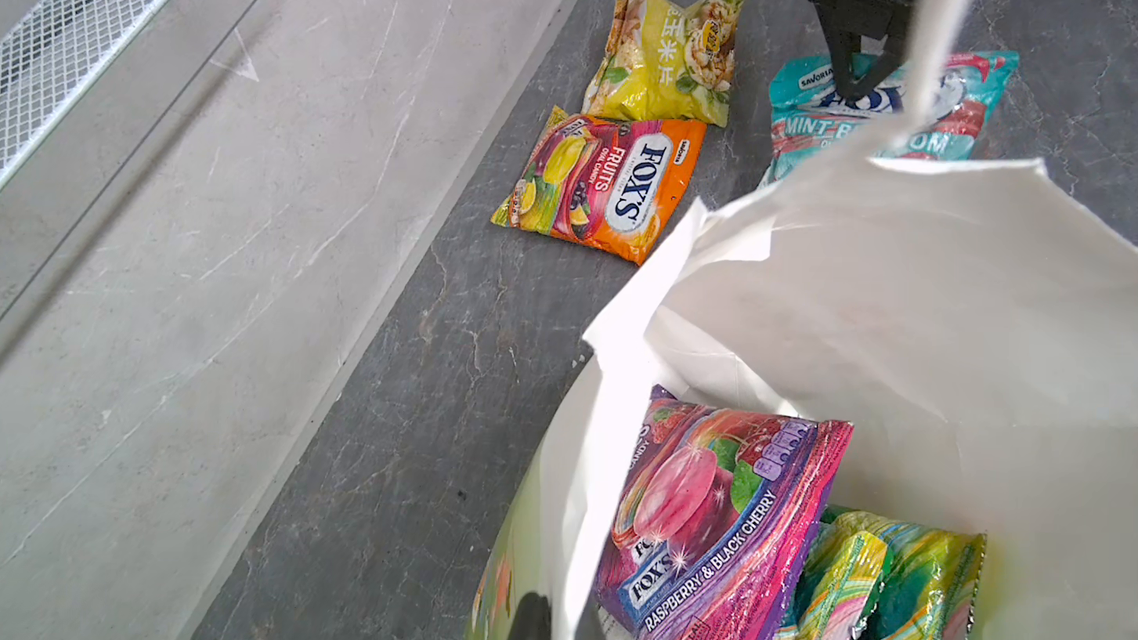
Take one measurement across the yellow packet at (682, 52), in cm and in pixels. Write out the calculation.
True size ≈ 11.8 cm
Opposite edges: (607, 41), (734, 60)
Size in the image = sqrt((734 - 607)^2 + (60 - 41)^2) = 128 px
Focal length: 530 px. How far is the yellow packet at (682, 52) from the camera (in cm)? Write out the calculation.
Distance from the camera = focal length * true size / size in the image = 530 * 11.8 / 128 = 48.9 cm
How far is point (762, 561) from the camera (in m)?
0.198
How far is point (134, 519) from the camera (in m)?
0.415
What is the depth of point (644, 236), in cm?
42.8
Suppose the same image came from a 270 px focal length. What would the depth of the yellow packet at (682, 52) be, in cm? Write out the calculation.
Distance from the camera = focal length * true size / size in the image = 270 * 11.8 / 128 = 24.9 cm
